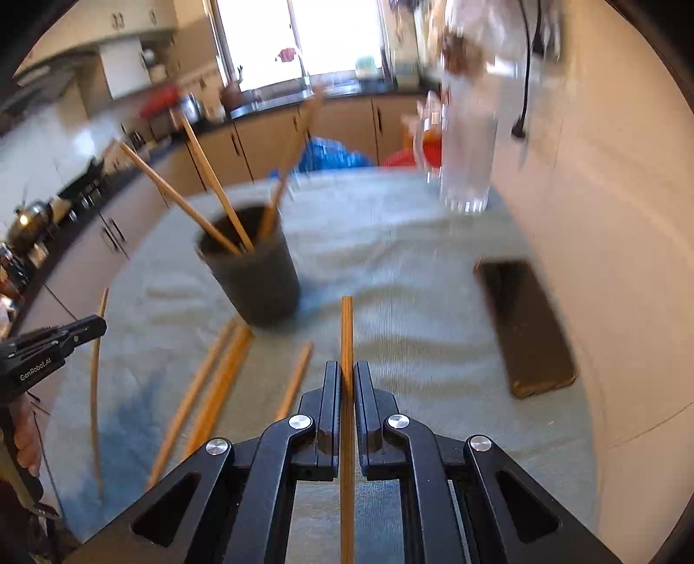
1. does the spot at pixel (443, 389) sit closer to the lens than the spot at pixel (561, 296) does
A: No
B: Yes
B
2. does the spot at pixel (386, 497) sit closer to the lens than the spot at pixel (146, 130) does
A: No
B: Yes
B
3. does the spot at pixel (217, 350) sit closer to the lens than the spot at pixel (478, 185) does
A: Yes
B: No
A
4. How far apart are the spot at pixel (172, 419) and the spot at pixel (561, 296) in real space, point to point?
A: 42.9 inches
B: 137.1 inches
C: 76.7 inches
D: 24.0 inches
D
